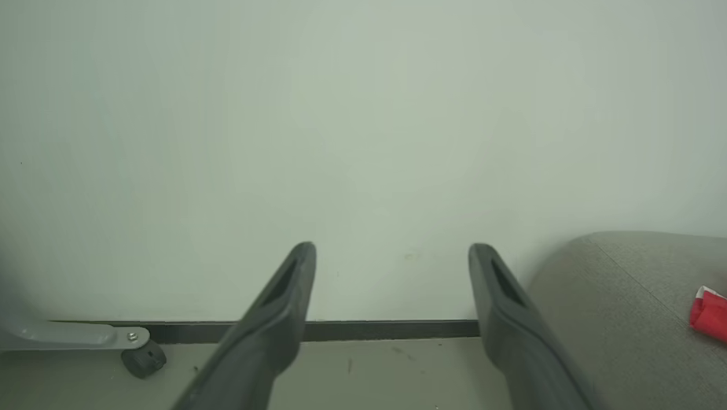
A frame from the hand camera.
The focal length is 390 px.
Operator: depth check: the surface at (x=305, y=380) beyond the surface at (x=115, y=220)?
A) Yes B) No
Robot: A
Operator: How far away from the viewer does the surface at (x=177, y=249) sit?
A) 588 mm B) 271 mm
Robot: A
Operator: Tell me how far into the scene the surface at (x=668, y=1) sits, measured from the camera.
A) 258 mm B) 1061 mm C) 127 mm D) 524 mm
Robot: D
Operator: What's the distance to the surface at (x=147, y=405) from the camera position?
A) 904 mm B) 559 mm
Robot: B
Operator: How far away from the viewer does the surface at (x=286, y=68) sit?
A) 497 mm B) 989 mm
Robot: A
